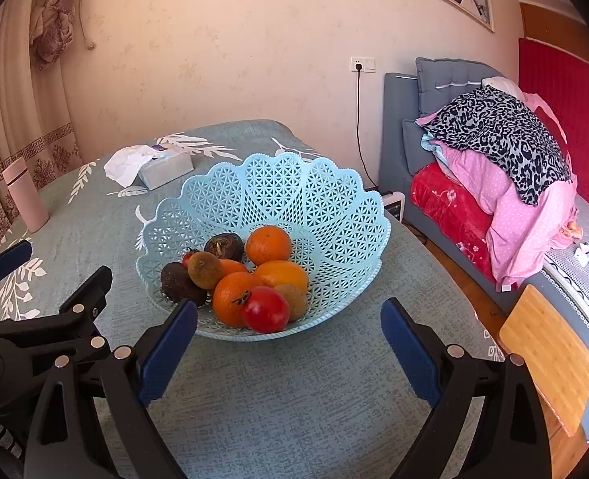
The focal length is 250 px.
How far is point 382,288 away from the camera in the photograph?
198mm

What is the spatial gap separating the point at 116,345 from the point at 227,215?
0.18m

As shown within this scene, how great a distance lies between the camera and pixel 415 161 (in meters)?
1.25

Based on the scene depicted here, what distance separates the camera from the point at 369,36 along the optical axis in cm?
99.4

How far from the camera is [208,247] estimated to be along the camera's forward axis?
22.0cm

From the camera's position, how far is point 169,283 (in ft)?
0.52

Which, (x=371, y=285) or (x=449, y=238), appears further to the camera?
(x=449, y=238)

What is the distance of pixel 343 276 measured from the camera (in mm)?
195

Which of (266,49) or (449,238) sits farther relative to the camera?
(449,238)

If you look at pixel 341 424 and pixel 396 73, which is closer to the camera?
pixel 341 424

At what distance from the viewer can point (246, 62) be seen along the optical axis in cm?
91.1

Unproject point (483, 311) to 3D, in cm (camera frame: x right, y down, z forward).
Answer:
(92.7, 35.4, 89.7)

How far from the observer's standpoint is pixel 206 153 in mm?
459

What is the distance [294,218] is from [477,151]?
1.11 m

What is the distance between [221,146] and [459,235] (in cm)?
114.7

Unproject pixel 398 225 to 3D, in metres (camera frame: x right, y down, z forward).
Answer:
(0.118, -0.015, 0.260)

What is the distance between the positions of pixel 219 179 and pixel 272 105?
101.2cm

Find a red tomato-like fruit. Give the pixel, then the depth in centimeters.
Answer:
[267, 309], 12.9 centimeters
